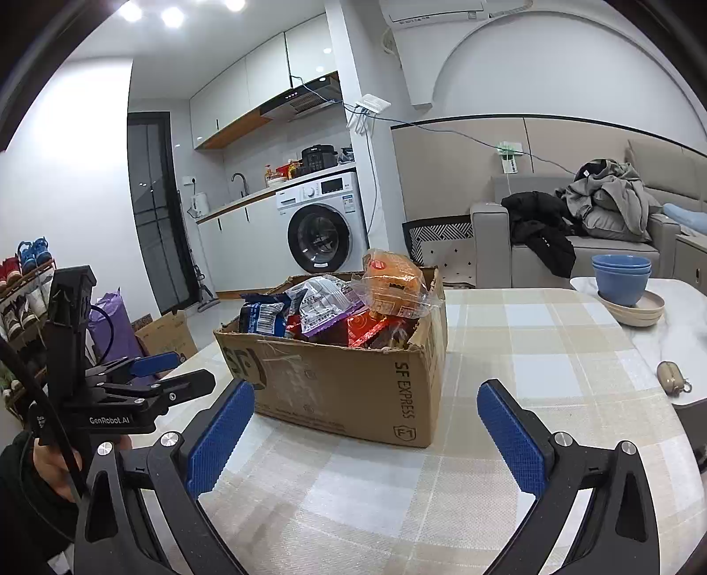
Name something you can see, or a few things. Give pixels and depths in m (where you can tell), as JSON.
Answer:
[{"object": "small tan pouch", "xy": [672, 376]}, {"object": "bread bag", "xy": [393, 288], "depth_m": 0.199}]

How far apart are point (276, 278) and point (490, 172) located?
2045 mm

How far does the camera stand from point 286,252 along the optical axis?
7.031ft

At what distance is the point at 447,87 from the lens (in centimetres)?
167.5

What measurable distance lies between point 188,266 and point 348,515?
3010mm

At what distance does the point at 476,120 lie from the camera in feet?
5.570

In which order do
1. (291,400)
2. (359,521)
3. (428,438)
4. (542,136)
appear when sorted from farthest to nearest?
(542,136), (291,400), (428,438), (359,521)

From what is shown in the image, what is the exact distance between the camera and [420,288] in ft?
0.672

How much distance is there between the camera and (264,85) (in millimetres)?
1703

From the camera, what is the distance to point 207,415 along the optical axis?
0.076m

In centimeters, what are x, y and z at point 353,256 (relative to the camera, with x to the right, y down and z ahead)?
(-8.7, -35.6, 194.4)

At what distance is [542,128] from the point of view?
1503mm

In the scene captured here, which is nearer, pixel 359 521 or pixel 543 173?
pixel 359 521

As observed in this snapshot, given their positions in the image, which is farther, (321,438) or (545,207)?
(545,207)

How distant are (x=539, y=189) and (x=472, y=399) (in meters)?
2.122

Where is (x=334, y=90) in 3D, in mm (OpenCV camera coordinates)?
(-256, -1778, 1707)

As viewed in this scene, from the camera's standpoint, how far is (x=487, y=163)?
1827 mm

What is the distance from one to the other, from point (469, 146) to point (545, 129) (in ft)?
2.337
